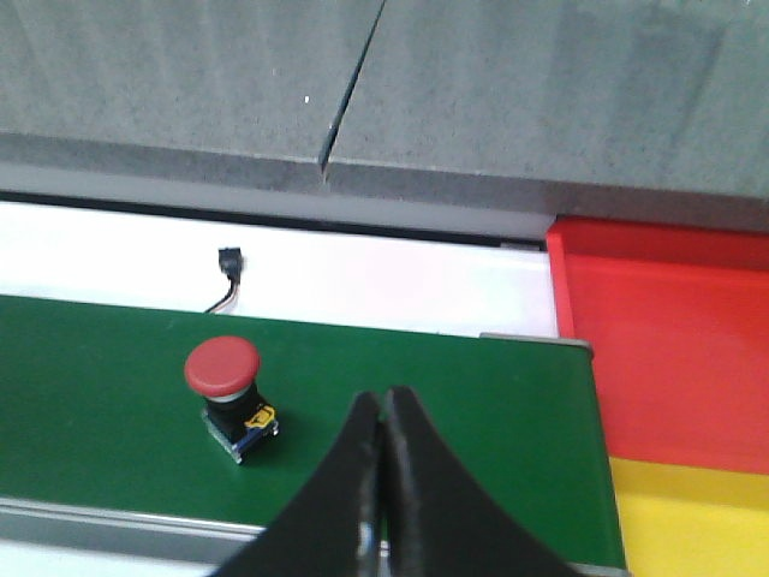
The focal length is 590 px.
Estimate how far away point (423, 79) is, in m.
0.637
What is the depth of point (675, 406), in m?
0.457
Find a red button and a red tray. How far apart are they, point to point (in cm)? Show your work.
Red button: at (222, 366), depth ≈ 30.6 cm
Red tray: at (668, 301), depth ≈ 53.6 cm
Difference across the image ≈ 34.1 cm
Depth difference = 53.6 − 30.6 = 23.0 cm
Straight-line distance = √(difference across the image² + depth difference²) = √(34.1² + 23.0²) = 41.1 cm
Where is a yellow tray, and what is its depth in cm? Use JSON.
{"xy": [692, 522], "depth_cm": 39.4}
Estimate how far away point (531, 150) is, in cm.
54.1
